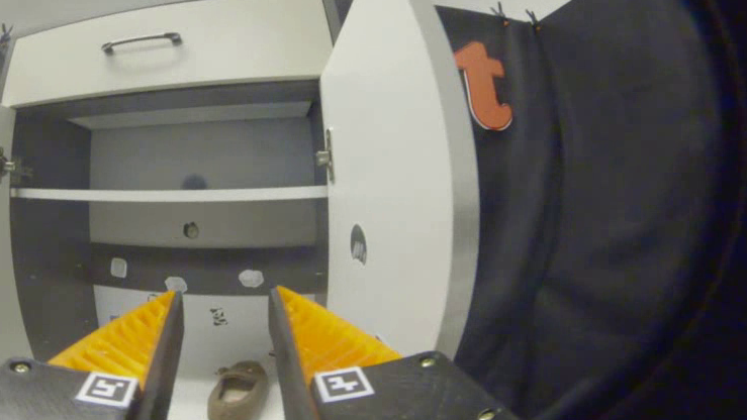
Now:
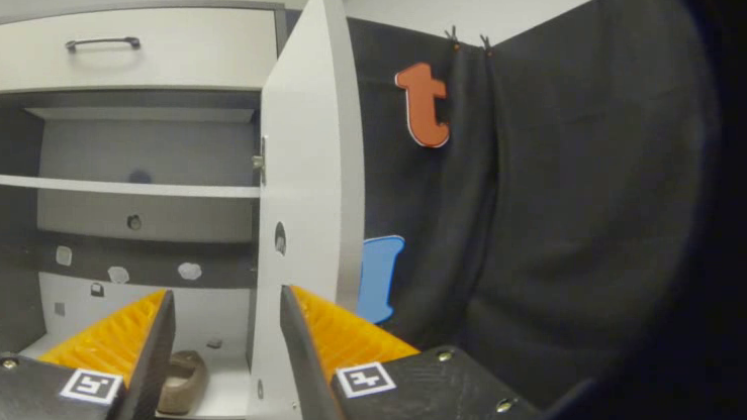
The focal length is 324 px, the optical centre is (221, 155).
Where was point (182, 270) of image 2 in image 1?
[243, 277]
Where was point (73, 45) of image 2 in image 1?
[110, 47]
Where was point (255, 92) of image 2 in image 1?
[312, 81]
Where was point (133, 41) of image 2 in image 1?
[174, 37]
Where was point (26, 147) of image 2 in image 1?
[73, 160]
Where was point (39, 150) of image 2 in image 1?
[88, 162]
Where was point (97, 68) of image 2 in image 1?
[138, 69]
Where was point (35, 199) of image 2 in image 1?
[87, 212]
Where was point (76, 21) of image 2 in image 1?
[111, 22]
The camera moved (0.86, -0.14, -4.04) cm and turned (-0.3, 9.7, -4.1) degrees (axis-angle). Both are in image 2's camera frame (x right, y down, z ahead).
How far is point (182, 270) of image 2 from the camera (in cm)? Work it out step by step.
Match in image 1: (243, 277)
Lens distortion: too large to triangulate
Estimated depth ≈ 65.1 cm
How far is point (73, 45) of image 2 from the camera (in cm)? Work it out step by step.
Match in image 1: (110, 47)
Lens distortion: too large to triangulate
Estimated depth ≈ 42.5 cm
